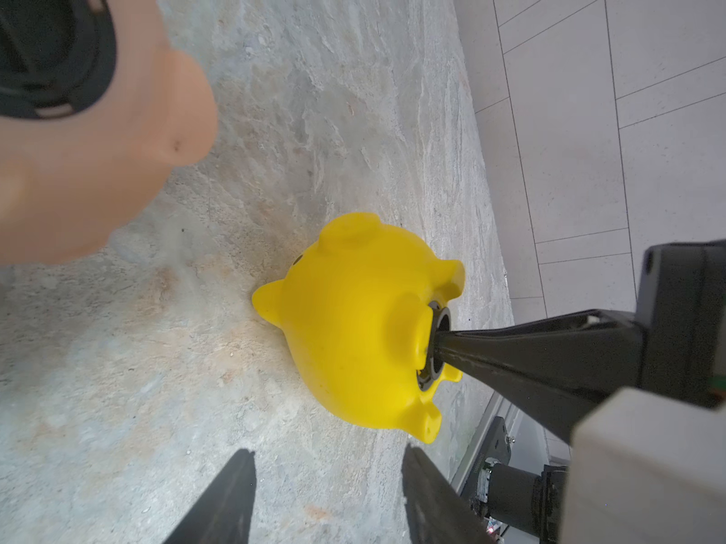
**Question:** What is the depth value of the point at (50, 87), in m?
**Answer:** Along the camera's viewing axis, the point at (50, 87) is 0.061 meters out.

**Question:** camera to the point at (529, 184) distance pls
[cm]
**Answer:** The camera is separated from the point at (529, 184) by 58.2 centimeters.

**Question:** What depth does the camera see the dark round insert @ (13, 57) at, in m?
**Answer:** From the lens, the dark round insert @ (13, 57) is about 0.058 meters away.

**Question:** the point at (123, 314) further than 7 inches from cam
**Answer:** No

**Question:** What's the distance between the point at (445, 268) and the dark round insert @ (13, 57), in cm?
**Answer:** The dark round insert @ (13, 57) lies at a distance from the point at (445, 268) of about 16.3 centimeters.

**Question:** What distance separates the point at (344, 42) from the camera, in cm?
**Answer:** Seen from the camera, the point at (344, 42) lies at a depth of 28.2 centimeters.

